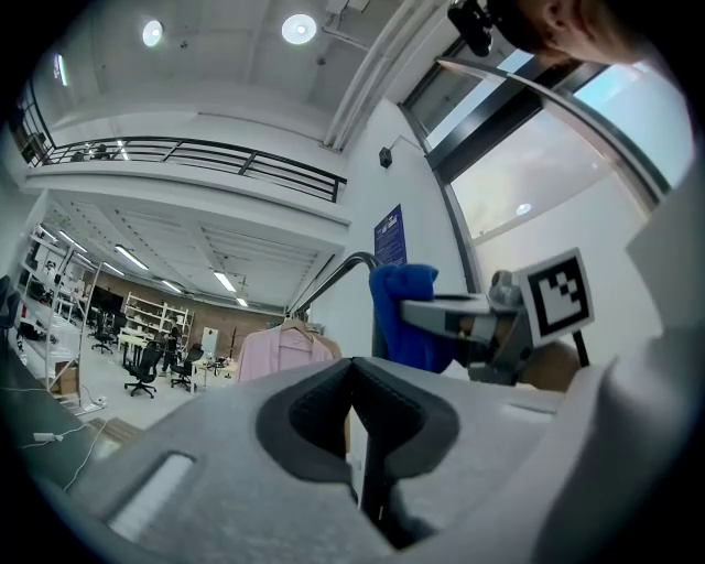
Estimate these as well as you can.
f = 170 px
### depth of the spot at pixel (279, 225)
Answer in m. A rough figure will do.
Close to 1.55 m.

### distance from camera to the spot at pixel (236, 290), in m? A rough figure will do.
Close to 3.26 m.

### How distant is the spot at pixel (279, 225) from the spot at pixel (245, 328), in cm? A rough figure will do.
Close to 487 cm.

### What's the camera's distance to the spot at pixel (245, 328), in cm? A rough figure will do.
Somewhere near 484 cm.

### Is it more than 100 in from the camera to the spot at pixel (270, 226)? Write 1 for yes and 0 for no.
0

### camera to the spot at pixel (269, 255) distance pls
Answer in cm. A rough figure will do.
I'd estimate 256 cm.

